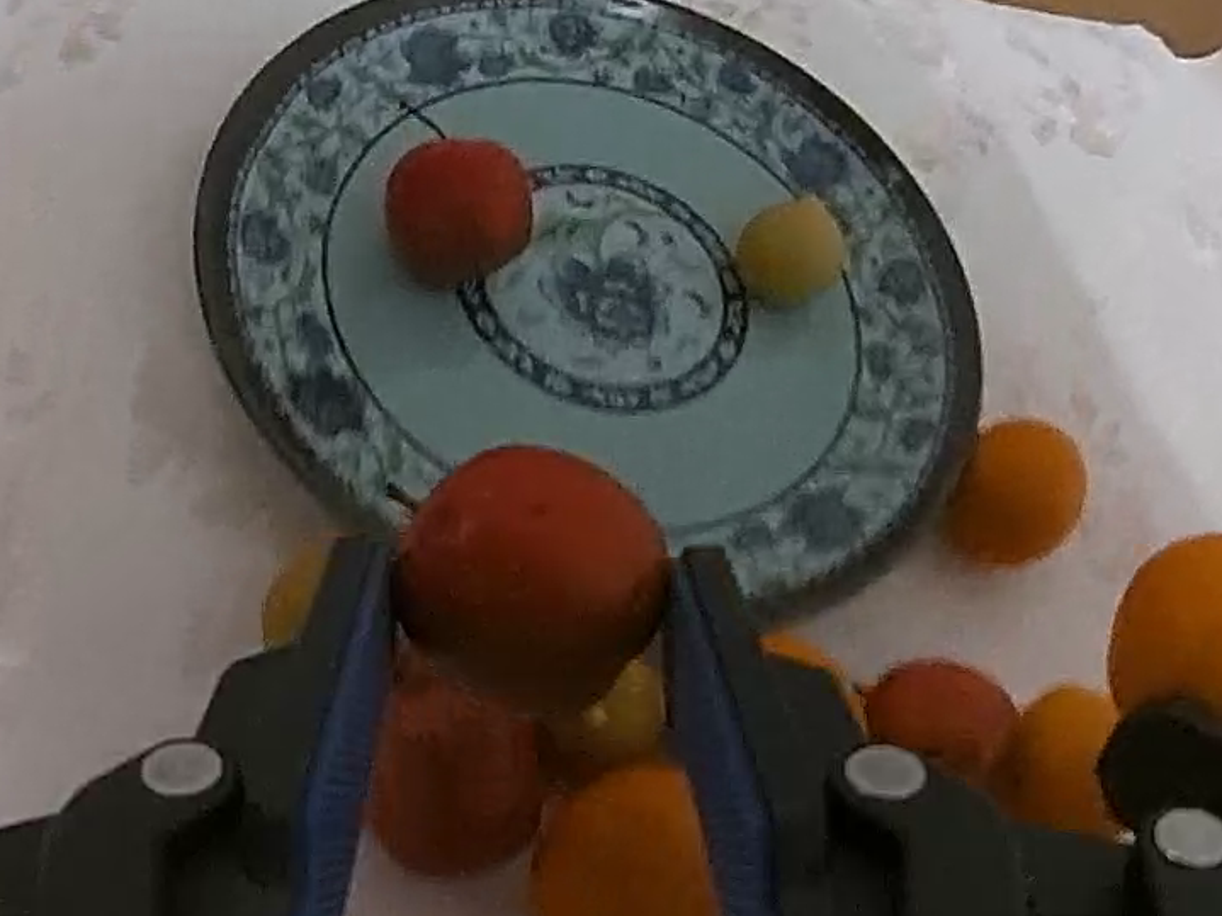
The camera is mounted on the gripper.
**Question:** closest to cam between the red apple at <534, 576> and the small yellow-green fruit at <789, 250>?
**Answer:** the red apple

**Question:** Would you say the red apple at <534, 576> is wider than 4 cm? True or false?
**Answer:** false

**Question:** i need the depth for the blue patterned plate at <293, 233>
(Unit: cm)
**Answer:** 21.5 cm

